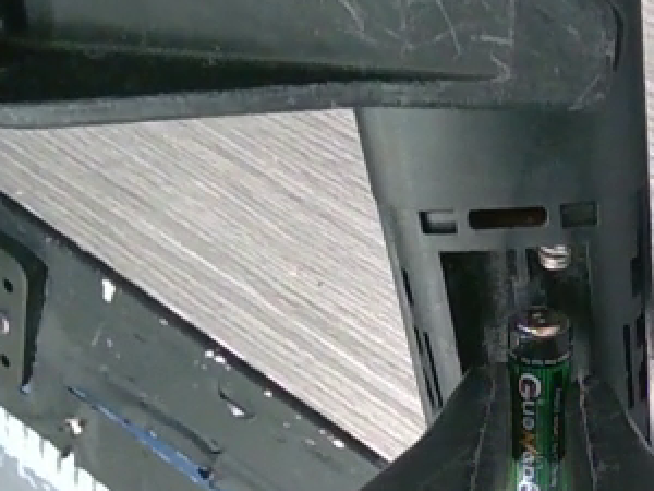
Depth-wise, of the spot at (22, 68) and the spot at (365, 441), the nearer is the spot at (22, 68).
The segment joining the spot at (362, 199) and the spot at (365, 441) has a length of 8.9 centimetres.
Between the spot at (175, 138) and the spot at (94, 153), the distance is 4.3 centimetres.
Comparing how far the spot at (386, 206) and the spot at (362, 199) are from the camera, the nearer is the spot at (386, 206).
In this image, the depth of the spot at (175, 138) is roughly 34.4 centimetres.
